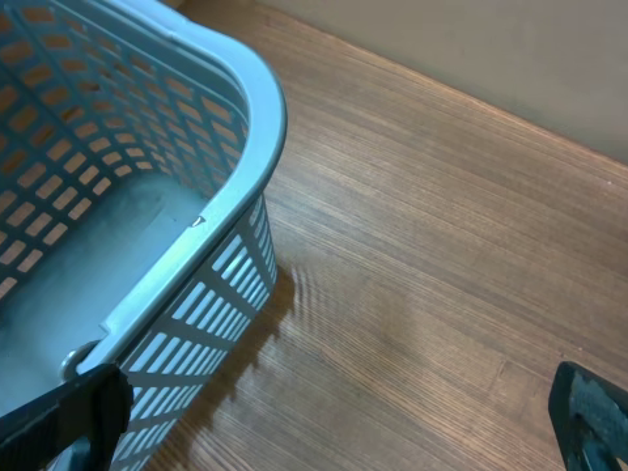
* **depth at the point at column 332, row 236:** 498 mm
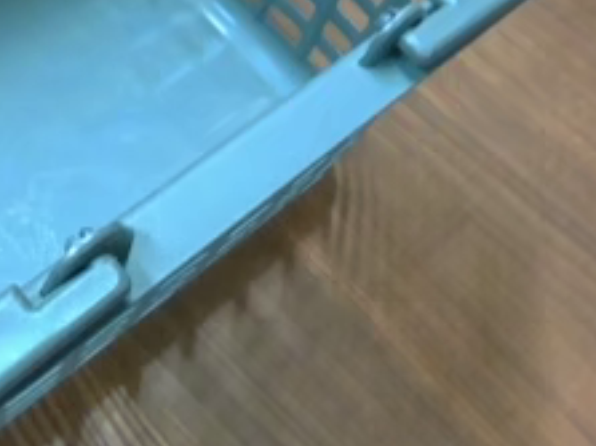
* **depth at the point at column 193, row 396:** 453 mm
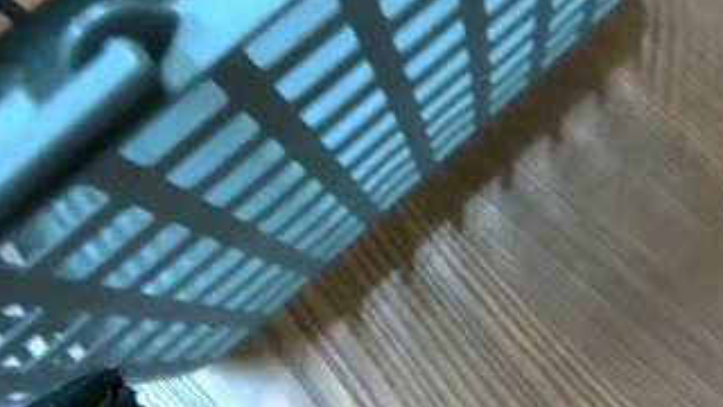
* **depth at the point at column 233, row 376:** 413 mm
